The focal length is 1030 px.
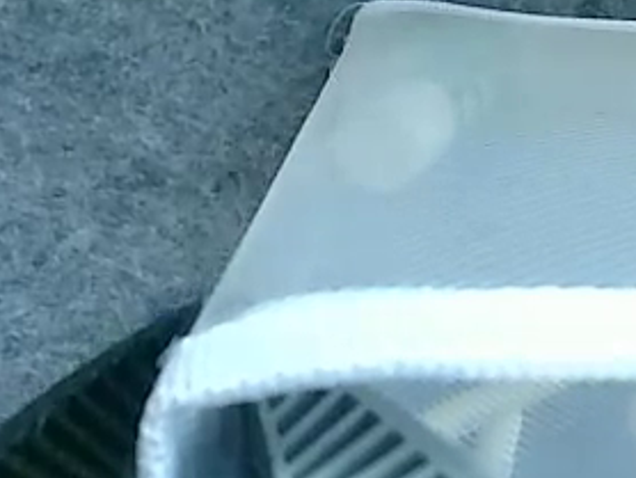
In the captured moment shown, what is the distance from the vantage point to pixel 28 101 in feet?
0.88

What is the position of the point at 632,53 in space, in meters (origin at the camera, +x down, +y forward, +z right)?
(-0.050, 0.286, 0.085)

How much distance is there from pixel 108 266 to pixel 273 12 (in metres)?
0.08

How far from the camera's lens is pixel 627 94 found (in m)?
0.28

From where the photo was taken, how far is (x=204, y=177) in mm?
276

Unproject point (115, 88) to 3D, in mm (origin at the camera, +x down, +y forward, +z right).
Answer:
(-40, 272, -54)

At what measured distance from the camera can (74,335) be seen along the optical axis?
0.27 m

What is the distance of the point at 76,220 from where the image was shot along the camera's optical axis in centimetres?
27.3

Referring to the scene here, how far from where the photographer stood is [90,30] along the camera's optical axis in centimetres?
27.0

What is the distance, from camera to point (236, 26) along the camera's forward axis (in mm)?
275

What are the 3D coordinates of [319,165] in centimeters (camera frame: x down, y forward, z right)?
(-1.9, 27.4, 0.0)

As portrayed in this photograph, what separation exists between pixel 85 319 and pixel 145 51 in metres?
0.07

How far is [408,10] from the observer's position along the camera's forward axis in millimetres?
281

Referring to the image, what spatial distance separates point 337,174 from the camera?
273 millimetres
